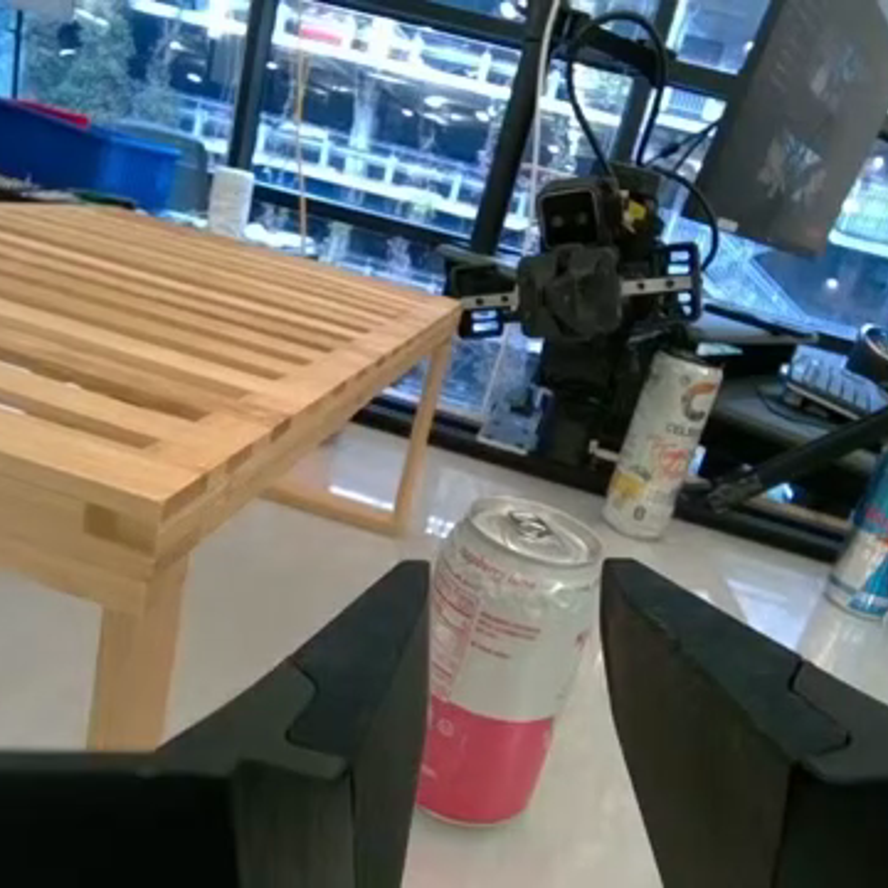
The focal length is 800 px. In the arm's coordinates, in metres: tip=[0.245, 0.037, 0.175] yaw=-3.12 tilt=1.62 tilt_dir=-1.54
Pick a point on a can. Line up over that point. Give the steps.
Can: at (516, 575)
Where the gripper would land: (469, 722)
Gap right in the image: about 0.032 m
Gap up in the image: about 0.141 m
Image right, in the arm's axes = (cos(yaw), sin(yaw)) = (cos(-3.12), sin(-3.12)) = (-1.000, -0.022)
Image up, in the arm's axes = (-sin(yaw), cos(yaw)) = (0.022, -1.000)
Move = gap right * image right + gap up * image up = 0.032 * (-1.000, -0.022) + 0.141 * (0.022, -1.000) = (-0.029, -0.142) m
New position = tip + move = (0.245, 0.037) + (-0.029, -0.142) = (0.216, -0.105) m
Length of the move = sqrt((-0.029)^2 + (-0.142)^2) = 0.145 m
Lined up to begin with (within 0.02 m)? 0.145 >= 0.02, so no
